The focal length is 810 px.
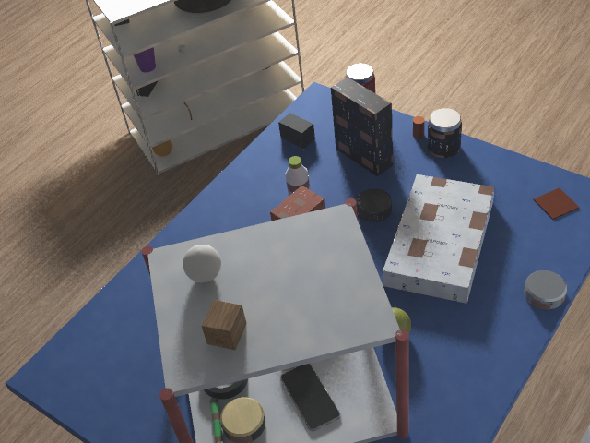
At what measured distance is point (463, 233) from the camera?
1810 mm

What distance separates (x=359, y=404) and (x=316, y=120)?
0.89 m

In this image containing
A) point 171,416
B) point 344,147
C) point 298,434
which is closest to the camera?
point 171,416

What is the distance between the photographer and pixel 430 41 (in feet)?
12.05

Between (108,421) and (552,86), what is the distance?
2457mm

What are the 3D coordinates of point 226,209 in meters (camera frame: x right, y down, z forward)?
(-0.170, -0.029, 2.010)

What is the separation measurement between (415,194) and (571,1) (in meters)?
2.33

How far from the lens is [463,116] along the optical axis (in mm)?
3300

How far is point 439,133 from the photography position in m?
2.00

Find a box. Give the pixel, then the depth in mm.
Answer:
[362,125], 1957 mm

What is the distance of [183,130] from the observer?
3180 mm

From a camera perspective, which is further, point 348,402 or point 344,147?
point 344,147

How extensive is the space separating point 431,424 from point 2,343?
1725mm

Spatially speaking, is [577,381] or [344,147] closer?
[344,147]

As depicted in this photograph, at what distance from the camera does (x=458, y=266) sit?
1747mm

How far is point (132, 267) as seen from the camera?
191.2 cm

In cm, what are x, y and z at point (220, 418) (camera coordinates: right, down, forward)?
(-14.3, 37.8, 156.1)

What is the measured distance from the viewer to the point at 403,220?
1.85 meters
